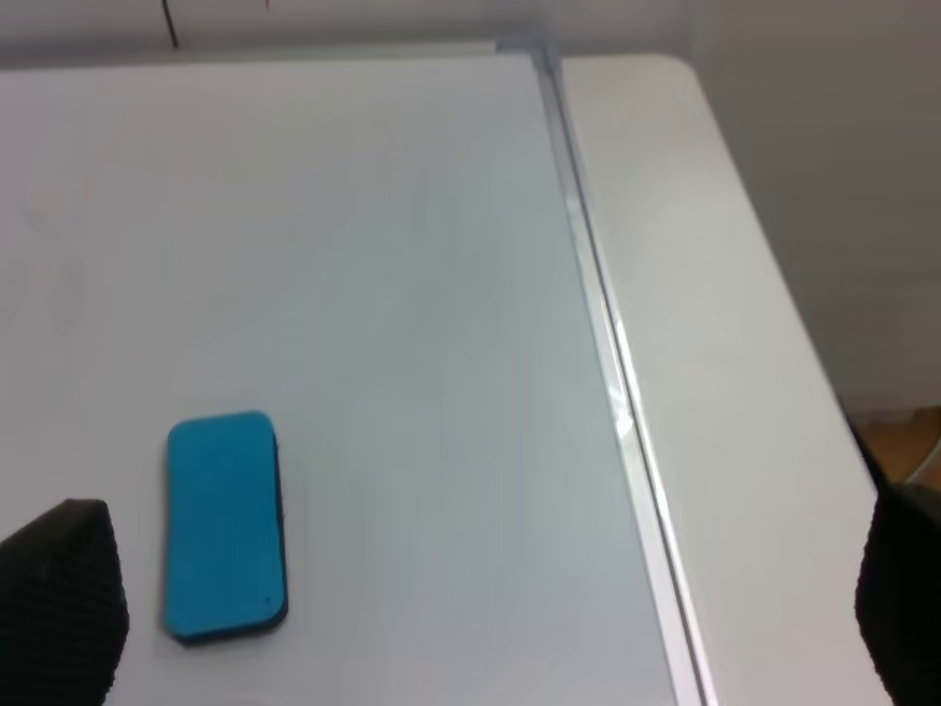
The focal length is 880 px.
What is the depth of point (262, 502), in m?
0.45
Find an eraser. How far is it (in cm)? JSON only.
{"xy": [224, 525], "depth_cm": 44.0}
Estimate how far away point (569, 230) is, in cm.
60.0
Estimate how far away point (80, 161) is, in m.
0.62
